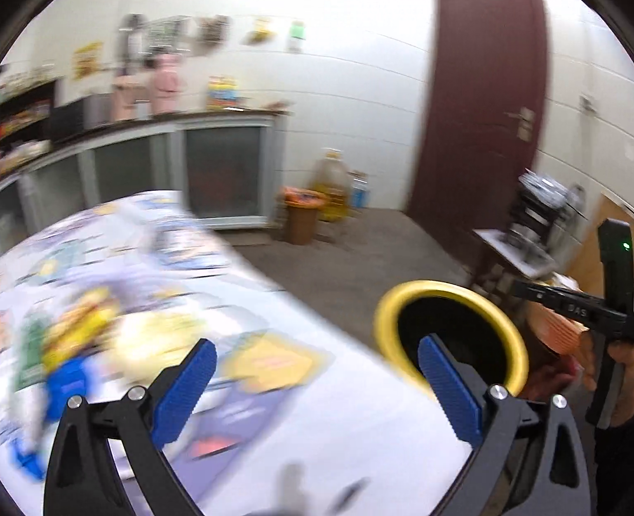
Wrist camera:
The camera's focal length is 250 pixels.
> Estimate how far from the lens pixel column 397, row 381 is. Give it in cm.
about 21.6 centimeters
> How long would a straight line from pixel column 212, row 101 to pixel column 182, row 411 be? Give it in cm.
about 174.4 centimeters
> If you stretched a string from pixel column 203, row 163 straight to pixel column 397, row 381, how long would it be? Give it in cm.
about 124.6 centimeters
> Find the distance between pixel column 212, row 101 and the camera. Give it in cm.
about 130.4 centimeters
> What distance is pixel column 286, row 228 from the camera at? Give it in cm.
about 146.0 centimeters
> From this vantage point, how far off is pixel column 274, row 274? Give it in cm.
about 121.8 centimeters
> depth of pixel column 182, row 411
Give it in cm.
about 7.1 centimeters
